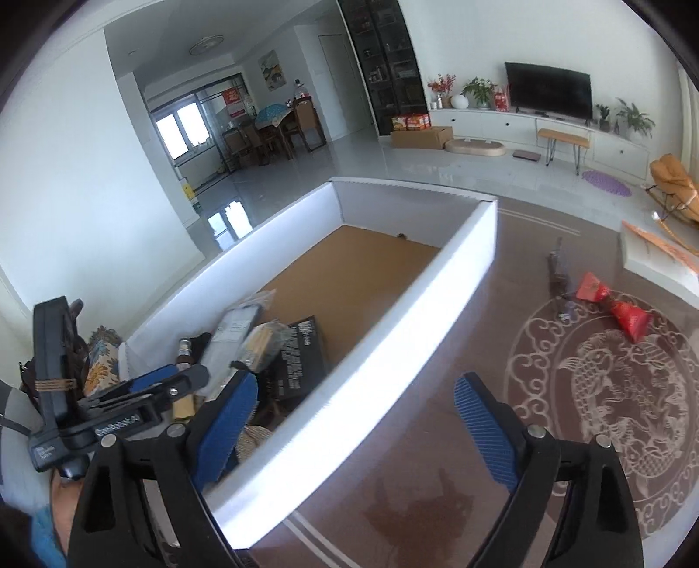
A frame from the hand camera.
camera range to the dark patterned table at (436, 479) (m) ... 0.180
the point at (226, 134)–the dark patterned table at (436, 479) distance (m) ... 5.590
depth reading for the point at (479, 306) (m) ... 0.296
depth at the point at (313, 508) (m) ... 0.183
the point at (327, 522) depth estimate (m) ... 0.172
